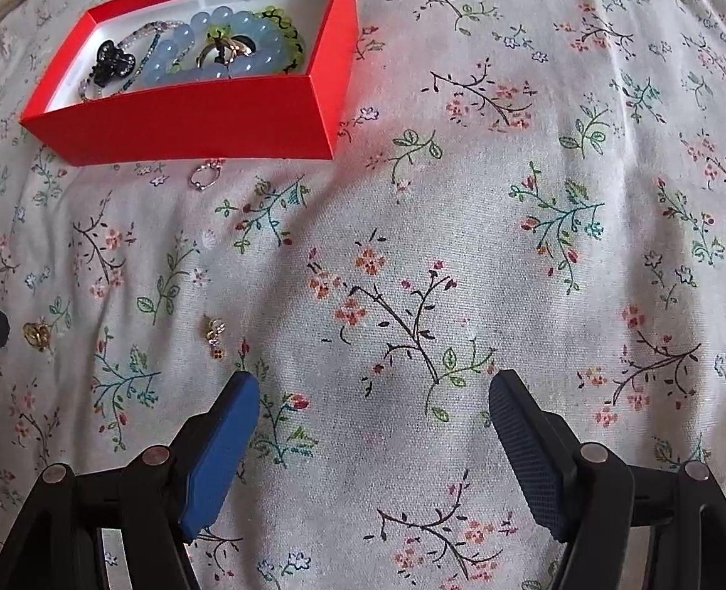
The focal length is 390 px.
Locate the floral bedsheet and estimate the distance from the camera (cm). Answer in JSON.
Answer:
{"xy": [515, 241], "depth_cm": 14.8}

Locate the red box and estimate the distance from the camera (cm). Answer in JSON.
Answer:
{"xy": [189, 119], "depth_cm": 14.3}

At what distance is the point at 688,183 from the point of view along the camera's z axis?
0.141 meters

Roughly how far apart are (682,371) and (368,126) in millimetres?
182

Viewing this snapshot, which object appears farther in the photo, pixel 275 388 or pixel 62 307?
pixel 62 307

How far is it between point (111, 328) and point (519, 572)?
8.39 inches

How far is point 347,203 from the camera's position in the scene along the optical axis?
0.156m

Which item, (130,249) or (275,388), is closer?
(275,388)

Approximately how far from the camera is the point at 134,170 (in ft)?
0.583

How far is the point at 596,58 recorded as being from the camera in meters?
0.161

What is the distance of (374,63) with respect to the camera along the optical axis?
17.7 cm

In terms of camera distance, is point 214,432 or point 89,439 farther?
point 89,439

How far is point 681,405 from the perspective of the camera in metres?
0.116

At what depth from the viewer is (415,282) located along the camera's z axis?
0.147m

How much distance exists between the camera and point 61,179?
0.186m

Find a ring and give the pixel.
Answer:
[206,174]

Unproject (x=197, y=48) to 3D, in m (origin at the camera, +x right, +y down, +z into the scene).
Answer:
(-0.085, -0.123, 0.153)

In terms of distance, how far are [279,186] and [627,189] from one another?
165 mm

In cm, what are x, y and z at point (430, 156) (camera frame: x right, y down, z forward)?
(2.9, -5.9, 15.6)

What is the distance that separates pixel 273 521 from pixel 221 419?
2.76 inches
